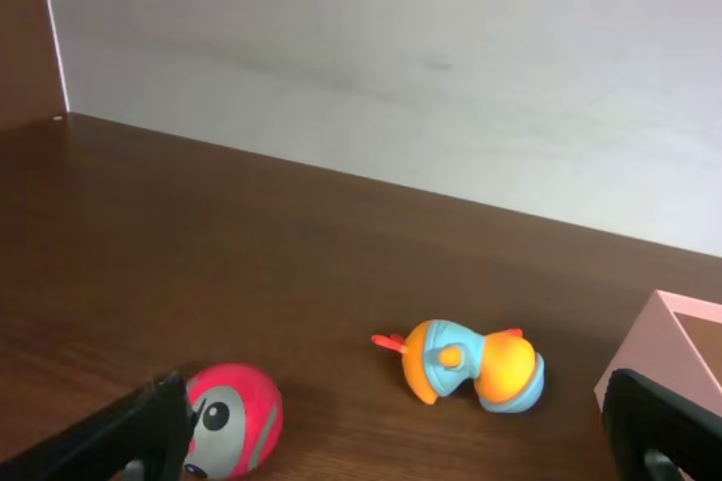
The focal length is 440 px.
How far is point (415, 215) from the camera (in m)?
0.553
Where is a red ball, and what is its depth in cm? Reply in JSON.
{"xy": [233, 393], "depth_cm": 21.7}
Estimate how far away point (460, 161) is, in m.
0.598
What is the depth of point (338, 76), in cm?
56.5
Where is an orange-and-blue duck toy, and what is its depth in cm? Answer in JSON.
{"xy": [449, 354], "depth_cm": 28.2}
